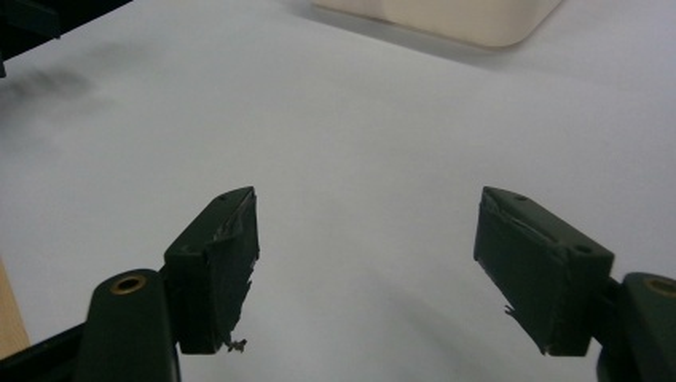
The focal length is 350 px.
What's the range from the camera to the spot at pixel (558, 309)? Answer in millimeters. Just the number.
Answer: 68
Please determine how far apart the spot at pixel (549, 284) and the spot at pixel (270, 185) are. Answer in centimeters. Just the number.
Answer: 16
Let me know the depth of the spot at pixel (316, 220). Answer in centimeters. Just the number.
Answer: 19
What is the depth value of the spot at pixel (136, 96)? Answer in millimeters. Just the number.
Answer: 302
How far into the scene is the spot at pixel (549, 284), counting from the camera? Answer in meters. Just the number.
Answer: 0.07
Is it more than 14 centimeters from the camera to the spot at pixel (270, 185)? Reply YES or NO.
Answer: YES.
